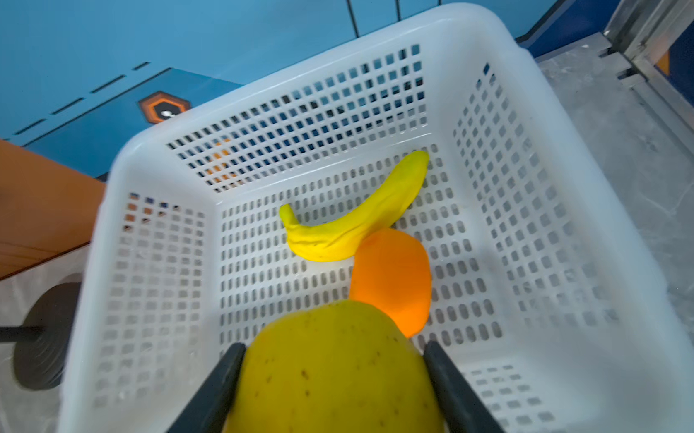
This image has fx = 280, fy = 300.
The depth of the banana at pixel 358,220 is 24.3cm.
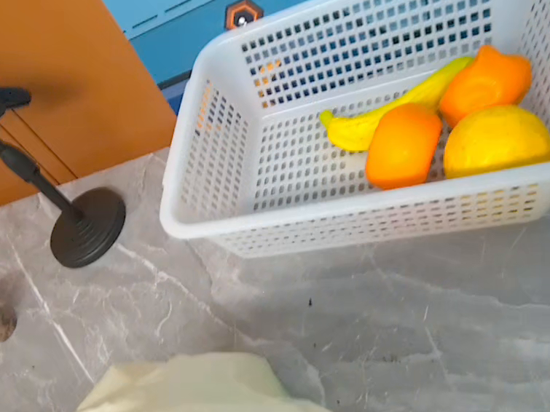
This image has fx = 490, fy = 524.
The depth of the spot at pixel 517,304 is 40.1cm.
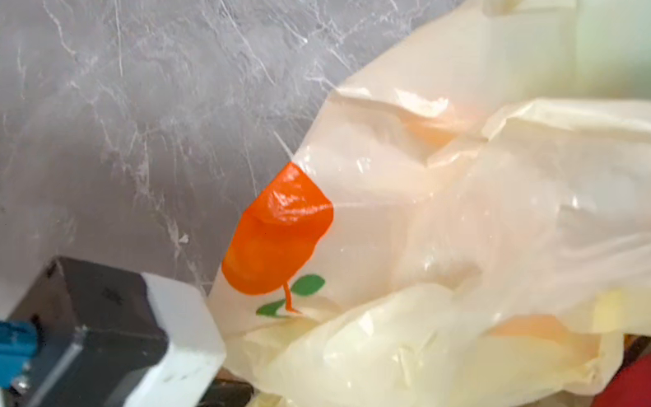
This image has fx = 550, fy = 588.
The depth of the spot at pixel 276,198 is 24.3cm.
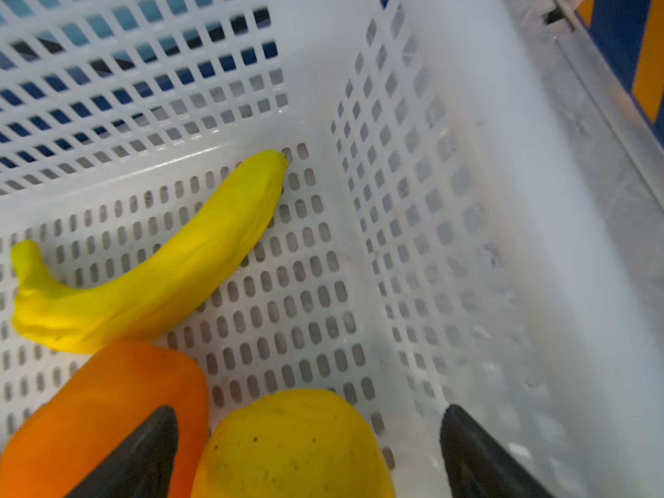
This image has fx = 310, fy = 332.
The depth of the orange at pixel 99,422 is 9.9cm.
